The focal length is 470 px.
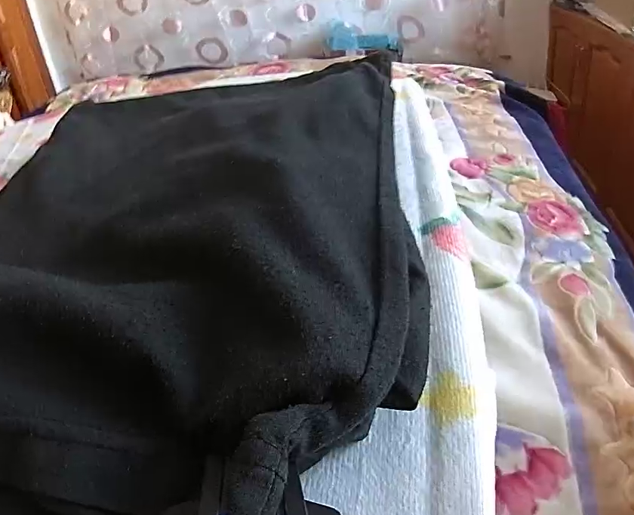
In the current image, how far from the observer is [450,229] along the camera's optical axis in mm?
204

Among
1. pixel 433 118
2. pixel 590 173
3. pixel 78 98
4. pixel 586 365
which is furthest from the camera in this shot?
pixel 590 173

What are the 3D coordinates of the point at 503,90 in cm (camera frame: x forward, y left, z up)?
(120.2, -52.6, 48.7)

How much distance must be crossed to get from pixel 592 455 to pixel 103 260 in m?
0.436

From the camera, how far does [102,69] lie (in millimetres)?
2073

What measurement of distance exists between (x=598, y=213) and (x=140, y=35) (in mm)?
2041

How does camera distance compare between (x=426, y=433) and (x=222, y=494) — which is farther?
(x=426, y=433)

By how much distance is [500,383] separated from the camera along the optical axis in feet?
1.428

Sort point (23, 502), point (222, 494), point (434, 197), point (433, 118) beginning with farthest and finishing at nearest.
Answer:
point (433, 118), point (434, 197), point (23, 502), point (222, 494)

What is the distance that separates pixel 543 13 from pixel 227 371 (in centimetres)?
226.6

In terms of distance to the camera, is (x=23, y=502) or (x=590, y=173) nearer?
(x=23, y=502)

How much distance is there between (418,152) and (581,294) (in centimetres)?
40.2

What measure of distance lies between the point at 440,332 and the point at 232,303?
0.070m

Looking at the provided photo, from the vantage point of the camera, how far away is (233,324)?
0.137m

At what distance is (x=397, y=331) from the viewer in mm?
136

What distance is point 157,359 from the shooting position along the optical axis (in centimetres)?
13.0

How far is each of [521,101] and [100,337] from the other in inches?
51.53

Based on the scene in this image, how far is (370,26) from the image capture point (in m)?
1.909

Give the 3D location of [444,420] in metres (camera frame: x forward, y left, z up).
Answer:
(0.131, -0.039, -0.046)

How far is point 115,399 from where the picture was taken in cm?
13.1

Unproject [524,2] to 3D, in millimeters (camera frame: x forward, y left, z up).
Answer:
(1734, -942, 1170)

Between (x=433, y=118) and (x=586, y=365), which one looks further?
(x=433, y=118)

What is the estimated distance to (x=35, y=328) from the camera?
141 mm
